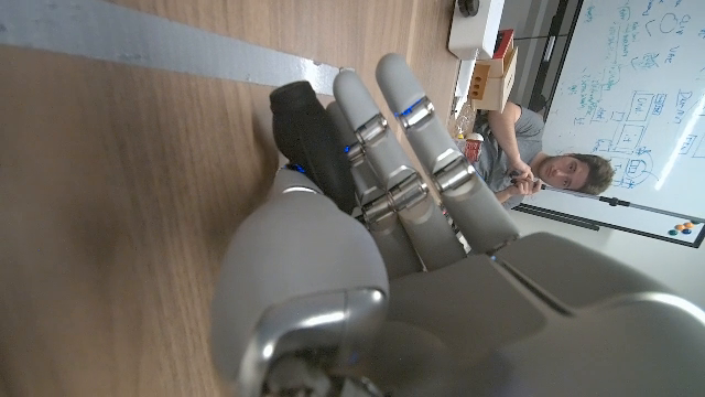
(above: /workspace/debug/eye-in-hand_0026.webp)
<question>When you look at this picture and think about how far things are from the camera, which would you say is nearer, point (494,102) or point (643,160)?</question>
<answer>point (494,102)</answer>
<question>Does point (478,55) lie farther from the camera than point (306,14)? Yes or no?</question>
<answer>yes</answer>
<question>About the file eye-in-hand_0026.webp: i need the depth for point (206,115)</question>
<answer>4.9 in</answer>
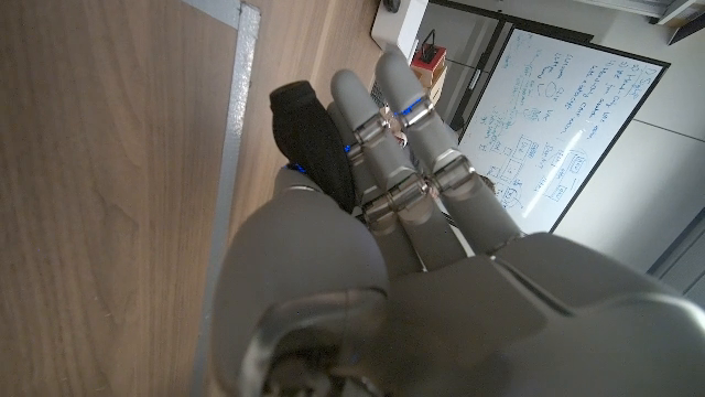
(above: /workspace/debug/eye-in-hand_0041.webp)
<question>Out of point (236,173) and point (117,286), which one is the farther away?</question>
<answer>point (236,173)</answer>
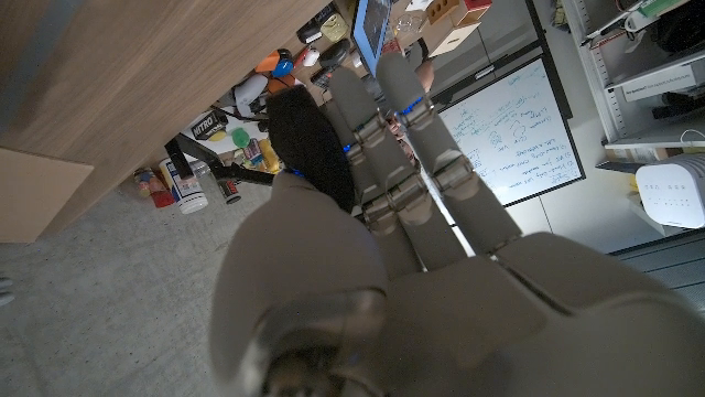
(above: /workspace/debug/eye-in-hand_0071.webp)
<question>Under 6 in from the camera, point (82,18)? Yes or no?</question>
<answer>no</answer>
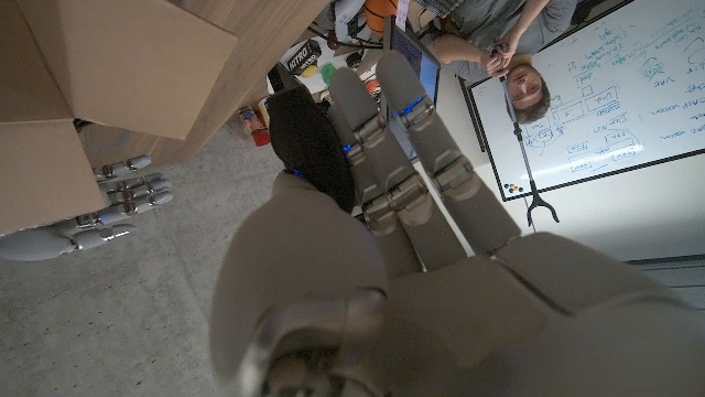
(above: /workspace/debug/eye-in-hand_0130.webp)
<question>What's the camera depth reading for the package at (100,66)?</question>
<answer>8.8 in</answer>
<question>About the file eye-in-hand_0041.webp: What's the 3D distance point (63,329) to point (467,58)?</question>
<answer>82.3 in</answer>
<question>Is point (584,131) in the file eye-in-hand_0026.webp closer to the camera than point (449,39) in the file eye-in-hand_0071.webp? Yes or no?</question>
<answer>no</answer>
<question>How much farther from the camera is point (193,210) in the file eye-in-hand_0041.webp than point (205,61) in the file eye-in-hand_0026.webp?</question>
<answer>4.5 in</answer>
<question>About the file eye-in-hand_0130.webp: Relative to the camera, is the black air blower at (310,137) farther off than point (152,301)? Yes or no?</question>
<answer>no</answer>
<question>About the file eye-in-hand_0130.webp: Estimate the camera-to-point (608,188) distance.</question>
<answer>60.8 in</answer>
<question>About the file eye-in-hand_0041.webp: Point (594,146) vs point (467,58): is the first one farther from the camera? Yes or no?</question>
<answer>no</answer>
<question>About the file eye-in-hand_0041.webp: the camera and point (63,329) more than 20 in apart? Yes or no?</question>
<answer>no</answer>
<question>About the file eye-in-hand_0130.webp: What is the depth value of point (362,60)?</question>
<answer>42.9 in</answer>
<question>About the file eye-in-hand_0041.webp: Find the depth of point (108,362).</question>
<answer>8.8 in</answer>
